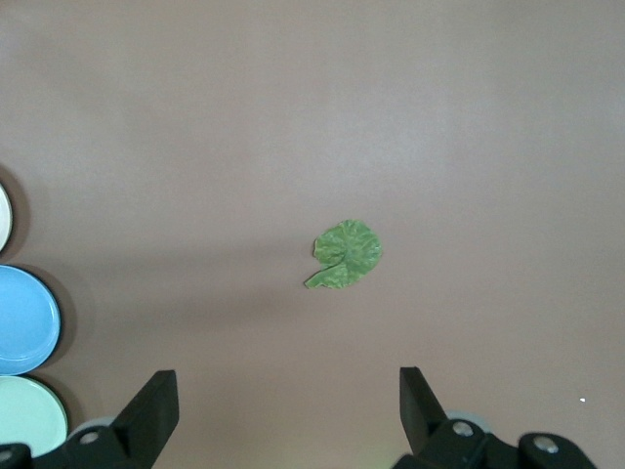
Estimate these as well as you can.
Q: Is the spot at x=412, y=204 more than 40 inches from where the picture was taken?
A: Nope.
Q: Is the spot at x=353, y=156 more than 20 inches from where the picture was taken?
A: Yep.
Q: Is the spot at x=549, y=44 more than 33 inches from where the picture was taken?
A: Nope.
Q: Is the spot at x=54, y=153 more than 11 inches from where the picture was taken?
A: Yep.
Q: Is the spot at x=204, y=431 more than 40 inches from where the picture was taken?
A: Nope.
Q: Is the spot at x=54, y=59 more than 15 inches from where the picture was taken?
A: Yep.
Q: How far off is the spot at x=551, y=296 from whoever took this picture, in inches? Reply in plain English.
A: That's 26 inches.
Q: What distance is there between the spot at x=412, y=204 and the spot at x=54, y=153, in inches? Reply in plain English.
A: 24 inches or so.
